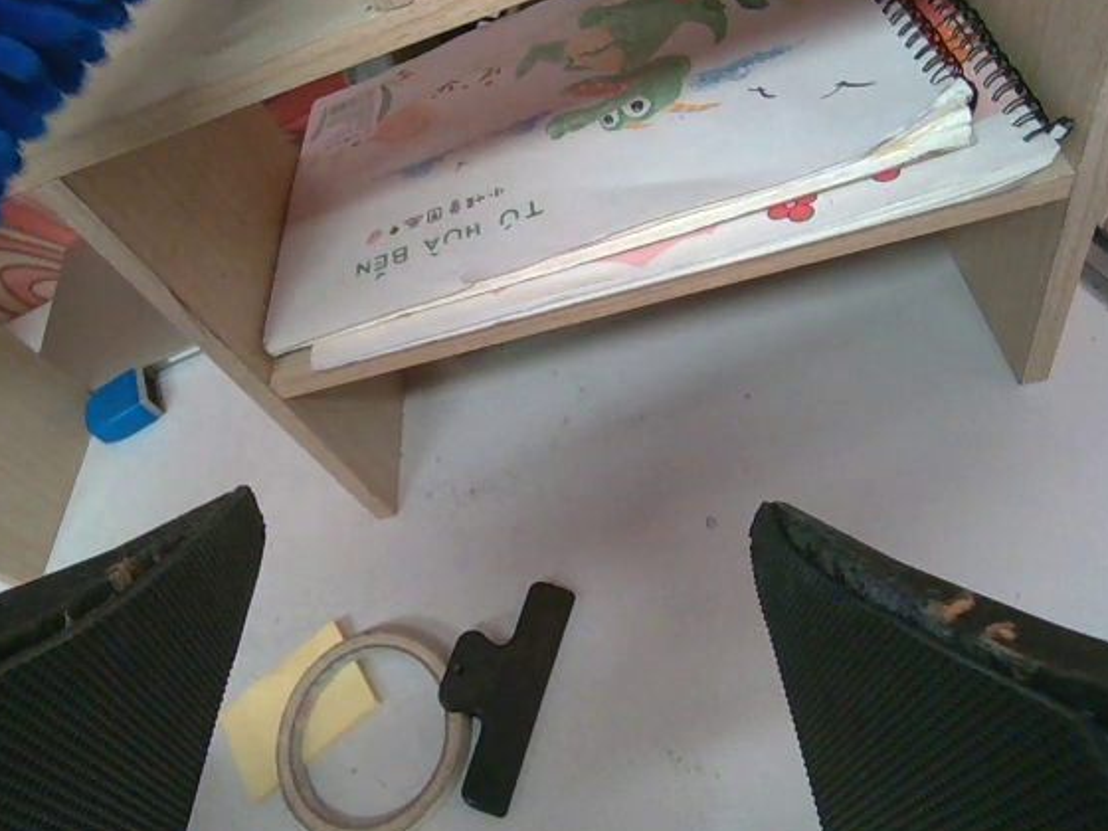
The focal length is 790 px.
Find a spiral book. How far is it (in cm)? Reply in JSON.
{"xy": [655, 103], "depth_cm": 32.4}
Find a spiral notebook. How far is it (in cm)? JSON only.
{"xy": [1015, 147], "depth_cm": 25.8}
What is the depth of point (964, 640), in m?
0.083
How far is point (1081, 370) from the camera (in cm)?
34.9
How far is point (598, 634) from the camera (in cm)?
35.8
